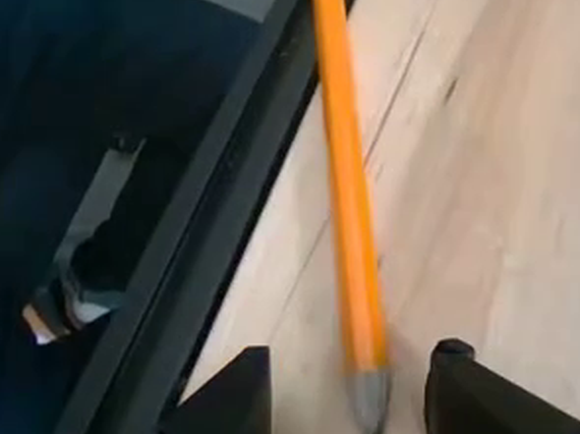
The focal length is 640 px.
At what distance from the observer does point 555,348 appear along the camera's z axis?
0.114 m

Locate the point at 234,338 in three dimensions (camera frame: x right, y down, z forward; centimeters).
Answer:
(-1.1, 2.4, 12.6)

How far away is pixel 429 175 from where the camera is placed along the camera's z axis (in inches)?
5.52

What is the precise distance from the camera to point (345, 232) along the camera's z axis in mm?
127

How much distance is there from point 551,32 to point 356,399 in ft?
0.339

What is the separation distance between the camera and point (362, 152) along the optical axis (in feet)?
0.457

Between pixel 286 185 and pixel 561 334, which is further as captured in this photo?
pixel 286 185

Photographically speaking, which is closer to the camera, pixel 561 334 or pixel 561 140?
pixel 561 334

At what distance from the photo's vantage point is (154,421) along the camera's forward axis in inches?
4.63

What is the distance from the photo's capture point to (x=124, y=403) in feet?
0.397

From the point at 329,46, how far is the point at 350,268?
58 millimetres

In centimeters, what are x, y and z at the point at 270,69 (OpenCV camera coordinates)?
(-0.5, -3.6, 15.8)

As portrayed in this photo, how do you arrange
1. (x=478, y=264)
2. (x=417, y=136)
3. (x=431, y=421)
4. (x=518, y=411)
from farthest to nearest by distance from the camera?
(x=417, y=136) → (x=478, y=264) → (x=431, y=421) → (x=518, y=411)

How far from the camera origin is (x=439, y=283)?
0.412 ft

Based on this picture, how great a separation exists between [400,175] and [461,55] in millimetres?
38

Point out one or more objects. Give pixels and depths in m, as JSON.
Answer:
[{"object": "black frame rail", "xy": [225, 181], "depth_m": 0.145}]

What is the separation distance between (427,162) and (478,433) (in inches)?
2.98

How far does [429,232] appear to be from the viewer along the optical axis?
132 mm
